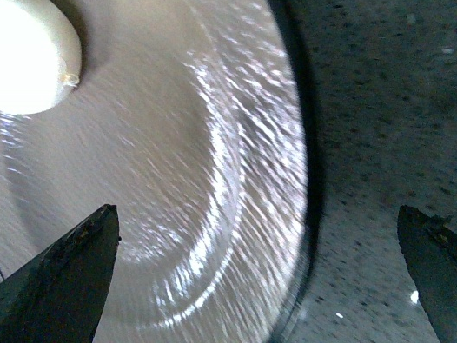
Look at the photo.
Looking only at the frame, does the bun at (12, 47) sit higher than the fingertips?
Yes.
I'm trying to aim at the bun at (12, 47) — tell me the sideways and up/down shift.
Just 9.9 cm to the left and 3.0 cm up.
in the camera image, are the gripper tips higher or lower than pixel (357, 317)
In the camera image, the gripper tips appear higher than pixel (357, 317).
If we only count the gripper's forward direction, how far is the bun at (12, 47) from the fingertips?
That'd be 7.3 cm.
